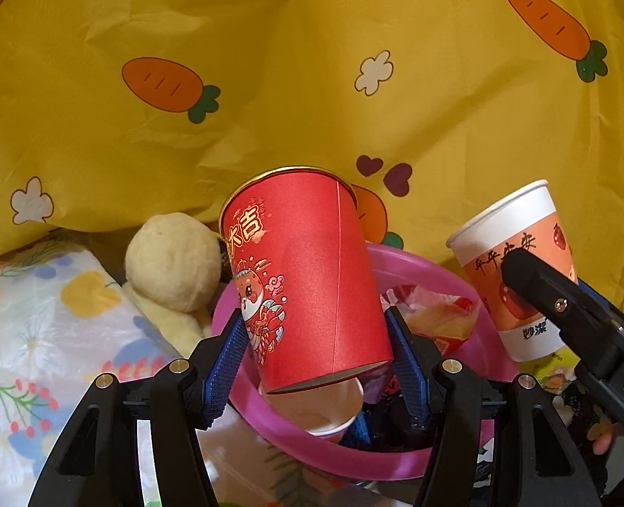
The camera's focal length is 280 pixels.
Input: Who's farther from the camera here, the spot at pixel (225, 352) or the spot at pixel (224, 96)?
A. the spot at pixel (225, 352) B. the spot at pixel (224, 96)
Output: B. the spot at pixel (224, 96)
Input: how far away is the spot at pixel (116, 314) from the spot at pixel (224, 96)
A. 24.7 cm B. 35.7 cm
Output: B. 35.7 cm
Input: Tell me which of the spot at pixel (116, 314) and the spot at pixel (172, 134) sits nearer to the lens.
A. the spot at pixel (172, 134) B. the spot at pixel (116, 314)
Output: B. the spot at pixel (116, 314)
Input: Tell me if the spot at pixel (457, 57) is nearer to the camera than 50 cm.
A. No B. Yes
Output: B. Yes
